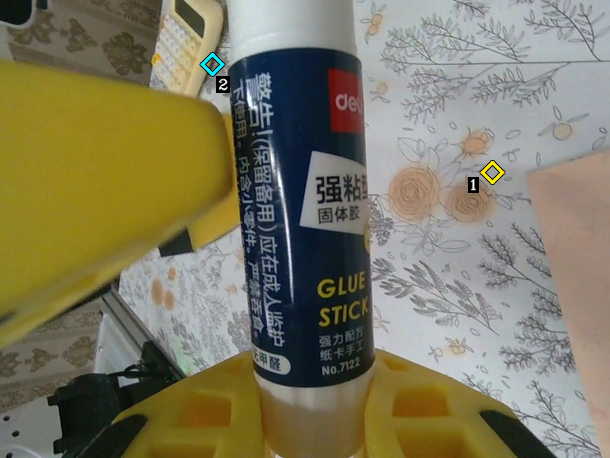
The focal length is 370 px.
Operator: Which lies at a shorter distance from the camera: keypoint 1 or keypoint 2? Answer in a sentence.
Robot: It's keypoint 1.
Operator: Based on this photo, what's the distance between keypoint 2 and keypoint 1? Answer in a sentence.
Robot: It's about 14.7 in.
